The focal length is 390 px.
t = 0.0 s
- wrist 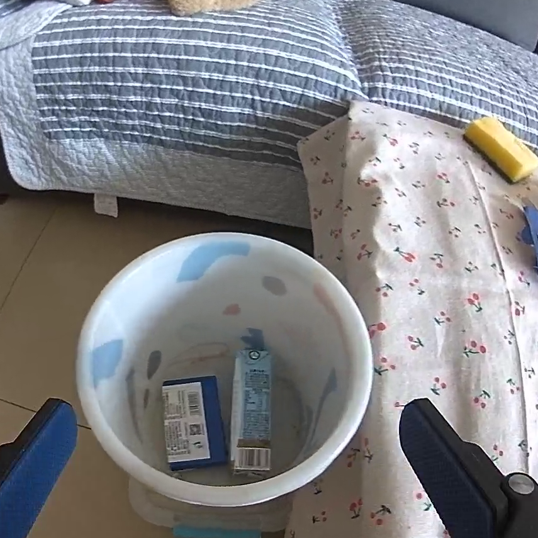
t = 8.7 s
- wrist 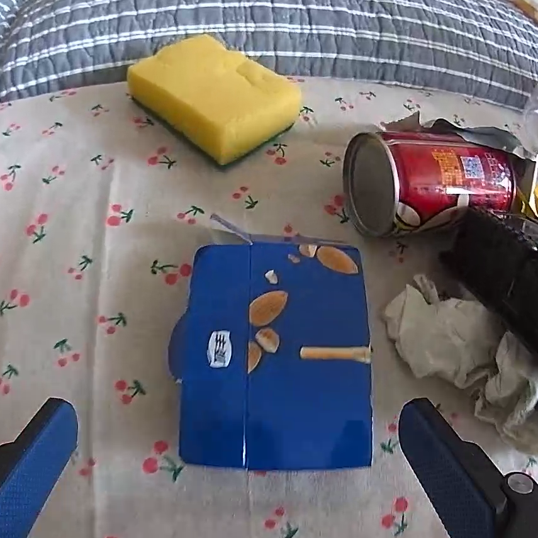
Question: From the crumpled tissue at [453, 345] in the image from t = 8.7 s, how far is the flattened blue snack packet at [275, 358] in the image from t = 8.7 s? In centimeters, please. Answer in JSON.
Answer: {"value_cm": 7.6}

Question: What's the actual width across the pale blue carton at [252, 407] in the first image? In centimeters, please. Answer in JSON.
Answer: {"value_cm": 3.4}

